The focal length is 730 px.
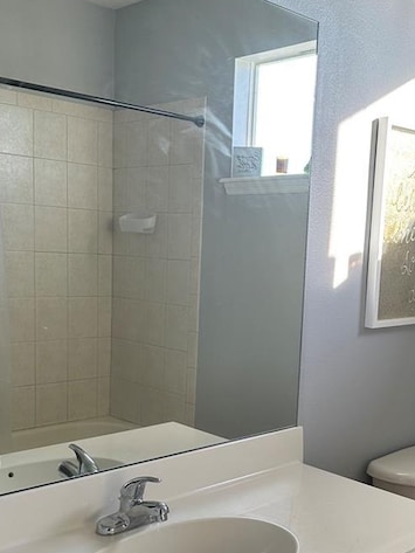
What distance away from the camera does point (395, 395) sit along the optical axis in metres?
2.27

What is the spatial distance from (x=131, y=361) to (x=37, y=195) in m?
0.40

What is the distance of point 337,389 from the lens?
2.06 m

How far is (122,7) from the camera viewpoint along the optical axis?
1539mm

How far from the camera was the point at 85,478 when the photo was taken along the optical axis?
1.47 metres

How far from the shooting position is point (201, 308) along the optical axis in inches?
68.5

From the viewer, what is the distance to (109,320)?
156cm

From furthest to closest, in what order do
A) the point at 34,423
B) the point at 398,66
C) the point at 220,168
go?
the point at 398,66 > the point at 220,168 > the point at 34,423

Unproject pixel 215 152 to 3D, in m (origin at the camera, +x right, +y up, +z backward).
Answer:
(0.02, 0.29, -1.75)

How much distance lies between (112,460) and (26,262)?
0.46 meters

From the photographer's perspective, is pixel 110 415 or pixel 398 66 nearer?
pixel 110 415

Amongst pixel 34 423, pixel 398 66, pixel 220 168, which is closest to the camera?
pixel 34 423

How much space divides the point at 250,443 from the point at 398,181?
91 centimetres

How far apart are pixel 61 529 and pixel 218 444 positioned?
1.49 ft

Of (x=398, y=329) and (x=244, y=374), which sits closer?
(x=244, y=374)

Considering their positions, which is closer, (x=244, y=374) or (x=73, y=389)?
(x=73, y=389)

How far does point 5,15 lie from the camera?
1.38 meters

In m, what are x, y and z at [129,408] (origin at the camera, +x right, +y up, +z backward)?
(-0.17, -0.29, -1.60)

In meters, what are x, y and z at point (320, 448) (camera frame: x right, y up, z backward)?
(0.32, -0.49, -2.03)

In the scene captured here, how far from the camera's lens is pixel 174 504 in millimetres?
1600

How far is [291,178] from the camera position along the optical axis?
1.89 metres

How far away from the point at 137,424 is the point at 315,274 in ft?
2.15

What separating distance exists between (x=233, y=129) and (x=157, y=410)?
2.27 ft
